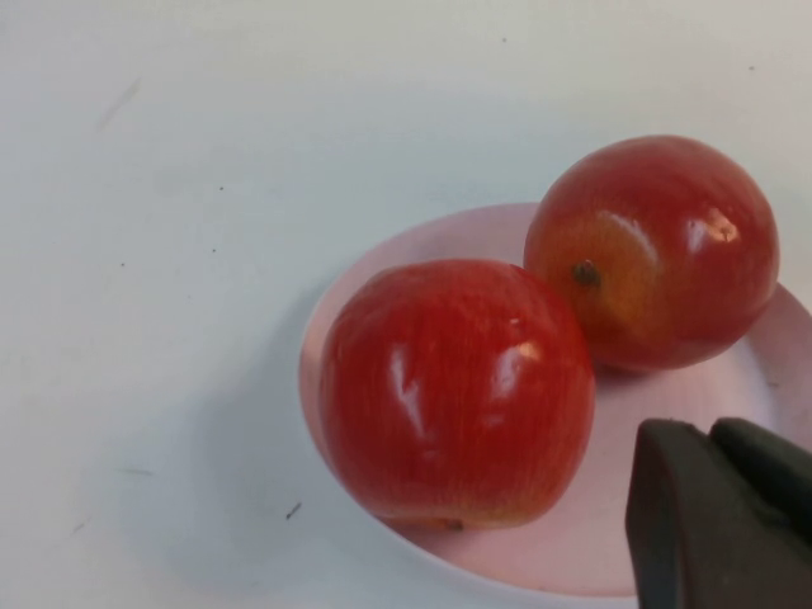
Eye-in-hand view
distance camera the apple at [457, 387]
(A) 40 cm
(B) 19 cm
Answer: (B) 19 cm
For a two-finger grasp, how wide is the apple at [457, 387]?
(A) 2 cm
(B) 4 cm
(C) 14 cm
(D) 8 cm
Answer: (D) 8 cm
